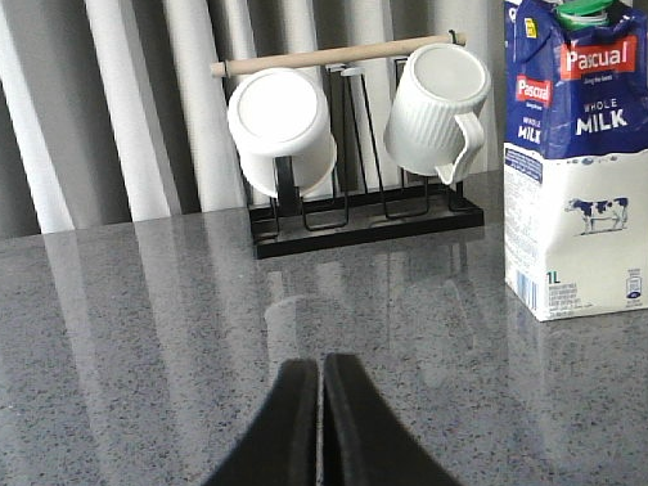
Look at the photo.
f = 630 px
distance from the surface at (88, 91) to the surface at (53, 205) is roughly 140 mm
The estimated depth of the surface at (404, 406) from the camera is 353 mm.
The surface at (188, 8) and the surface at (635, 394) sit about 569 mm from each other.
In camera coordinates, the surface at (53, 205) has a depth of 757 mm.
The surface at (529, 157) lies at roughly 404 mm from the camera.
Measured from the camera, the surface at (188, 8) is 678 mm away.
